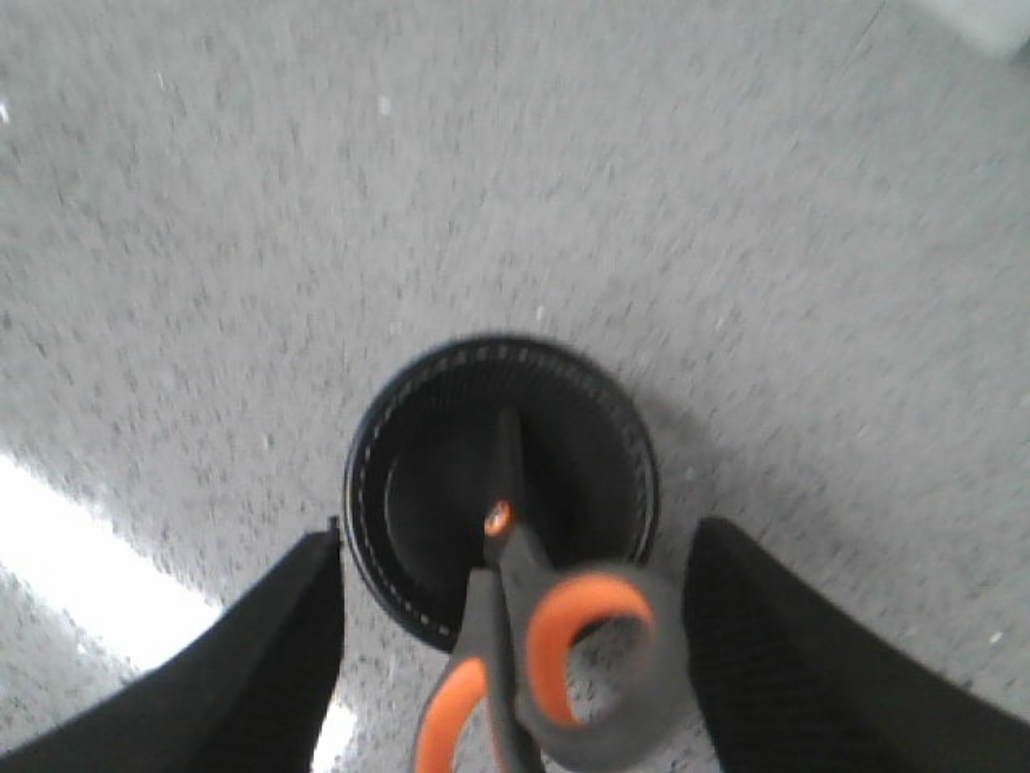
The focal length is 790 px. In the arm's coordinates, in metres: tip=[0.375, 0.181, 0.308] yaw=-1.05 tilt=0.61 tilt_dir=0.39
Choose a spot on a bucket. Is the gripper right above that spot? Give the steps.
Bucket: at (404, 483)
Spot straight below the gripper: (505, 580)
Offset right in the picture ≈ -0.024 m
Offset up in the picture ≈ 0.028 m
Picture right, in the arm's axes = (cos(yaw), sin(yaw)) = (cos(-1.05), sin(-1.05)) = (0.498, -0.867)
Picture up, in the arm's axes = (-sin(yaw), cos(yaw)) = (0.867, 0.498)
Move = offset right × picture right + offset up × picture up = -0.024 × (0.498, -0.867) + 0.028 × (0.867, 0.498) = (0.012, 0.035) m
New position = tip + move = (0.375, 0.181) + (0.012, 0.035) = (0.387, 0.216) m
Length of the move = √(0.012² + 0.035²) = 0.037 m
Lined up (within 0.02 m)? 0.037 ≥ 0.02, so no
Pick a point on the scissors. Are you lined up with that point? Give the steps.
Scissors: at (556, 661)
Spot straight below the gripper: (505, 580)
Offset right in the picture ≈ 0.007 m
Offset up in the picture ≈ -0.013 m
Picture right, in the arm's axes = (cos(yaw), sin(yaw)) = (cos(-1.05), sin(-1.05)) = (0.498, -0.867)
Picture up, in the arm's axes = (-sin(yaw), cos(yaw)) = (0.867, 0.498)
Move = offset right × picture right + offset up × picture up = 0.007 × (0.498, -0.867) + (-0.013) × (0.867, 0.498) = (-0.008, -0.013) m
New position = tip + move = (0.375, 0.181) + (-0.008, -0.013) = (0.367, 0.168) m
Length of the move = √((-0.008)² + (-0.013)²) = 0.015 m
Lined up (within 0.02 m)? 0.015 < 0.02, so yes
